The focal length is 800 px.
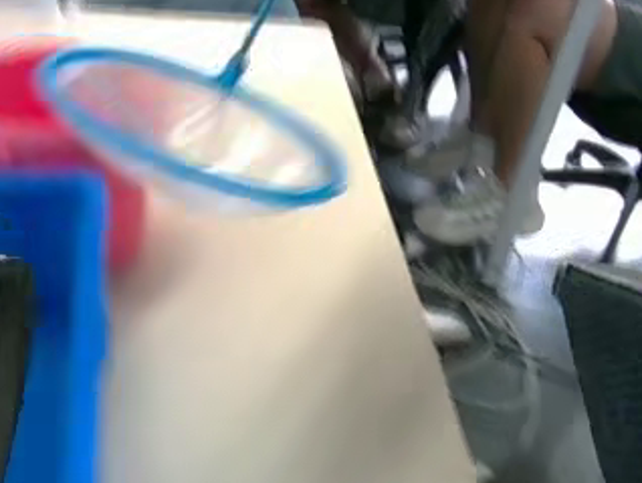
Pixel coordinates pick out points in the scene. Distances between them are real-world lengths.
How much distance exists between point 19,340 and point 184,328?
0.290 meters

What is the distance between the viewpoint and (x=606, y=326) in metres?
0.091

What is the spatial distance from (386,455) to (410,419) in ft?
0.085

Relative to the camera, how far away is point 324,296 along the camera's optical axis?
41.4cm

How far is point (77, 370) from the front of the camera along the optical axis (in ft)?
0.807

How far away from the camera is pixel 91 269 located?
0.285 m

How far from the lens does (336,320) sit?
0.397 m

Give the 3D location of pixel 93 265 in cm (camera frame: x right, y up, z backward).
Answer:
(-8.4, -0.9, -28.8)

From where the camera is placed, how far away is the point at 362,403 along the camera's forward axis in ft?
1.151

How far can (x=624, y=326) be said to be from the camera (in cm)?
8.6

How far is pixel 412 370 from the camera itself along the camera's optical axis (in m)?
0.373

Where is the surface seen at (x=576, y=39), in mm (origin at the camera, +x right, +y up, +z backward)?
(361, 284, -1196)

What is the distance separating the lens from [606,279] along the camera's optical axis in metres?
0.091

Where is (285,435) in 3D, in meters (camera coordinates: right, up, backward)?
(-0.015, -0.082, -0.327)
